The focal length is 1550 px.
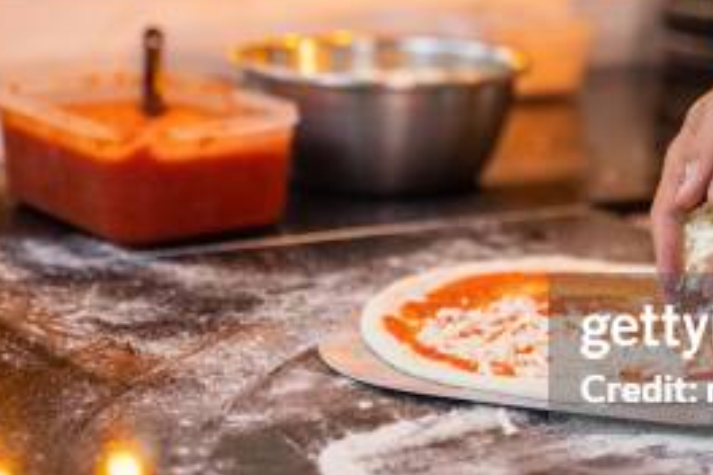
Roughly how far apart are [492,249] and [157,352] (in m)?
0.55

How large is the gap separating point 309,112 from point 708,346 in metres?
0.85

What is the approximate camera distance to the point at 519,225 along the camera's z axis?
1968 millimetres

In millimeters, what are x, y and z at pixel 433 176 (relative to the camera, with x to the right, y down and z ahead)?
(105, -83, 2104)

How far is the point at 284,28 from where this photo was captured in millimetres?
2683

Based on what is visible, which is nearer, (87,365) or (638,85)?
(87,365)

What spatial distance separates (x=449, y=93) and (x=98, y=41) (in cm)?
81

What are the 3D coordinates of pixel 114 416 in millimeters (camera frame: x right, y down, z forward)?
(-193, 143, 1252)

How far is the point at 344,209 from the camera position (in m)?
2.04

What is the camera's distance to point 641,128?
104 inches

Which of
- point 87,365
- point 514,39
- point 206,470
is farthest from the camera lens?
point 514,39

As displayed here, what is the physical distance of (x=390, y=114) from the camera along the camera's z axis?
204 centimetres

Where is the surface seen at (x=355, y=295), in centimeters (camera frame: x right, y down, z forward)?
(0, 6, 163)

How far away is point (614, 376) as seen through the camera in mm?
1302

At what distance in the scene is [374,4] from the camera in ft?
9.18

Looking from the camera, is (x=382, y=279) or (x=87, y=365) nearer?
(x=87, y=365)

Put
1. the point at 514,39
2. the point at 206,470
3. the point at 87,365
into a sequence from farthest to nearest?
the point at 514,39 → the point at 87,365 → the point at 206,470

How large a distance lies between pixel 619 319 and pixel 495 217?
0.57 metres

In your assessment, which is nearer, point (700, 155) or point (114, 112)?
point (700, 155)

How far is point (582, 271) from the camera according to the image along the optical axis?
164 cm

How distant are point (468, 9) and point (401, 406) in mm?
1710

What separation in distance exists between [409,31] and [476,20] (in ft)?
0.40

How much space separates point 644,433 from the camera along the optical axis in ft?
4.06
